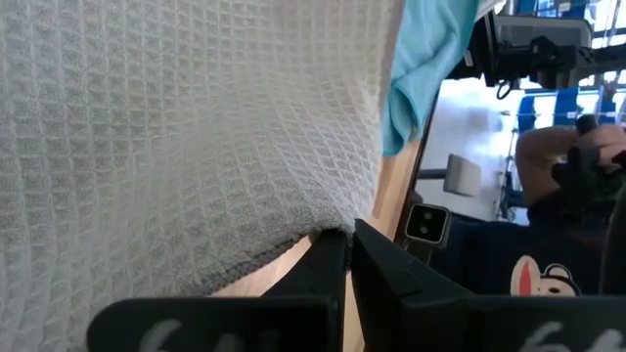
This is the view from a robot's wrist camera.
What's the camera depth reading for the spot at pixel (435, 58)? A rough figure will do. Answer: The spot at pixel (435, 58) sits about 40cm away.
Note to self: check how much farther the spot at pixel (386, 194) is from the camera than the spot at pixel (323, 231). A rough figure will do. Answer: It's 26cm deeper.
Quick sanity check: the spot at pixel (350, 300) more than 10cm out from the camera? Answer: Yes
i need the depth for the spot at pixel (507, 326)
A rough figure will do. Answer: It's roughly 4cm from the lens.
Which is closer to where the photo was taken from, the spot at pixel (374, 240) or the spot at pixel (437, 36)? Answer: The spot at pixel (374, 240) is nearer the lens.
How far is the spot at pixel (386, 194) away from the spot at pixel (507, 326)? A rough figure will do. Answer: 33cm
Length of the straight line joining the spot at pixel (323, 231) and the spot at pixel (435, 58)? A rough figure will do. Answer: Close to 38cm.
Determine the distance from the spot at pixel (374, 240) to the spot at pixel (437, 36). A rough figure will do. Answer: Straight line: 41cm.
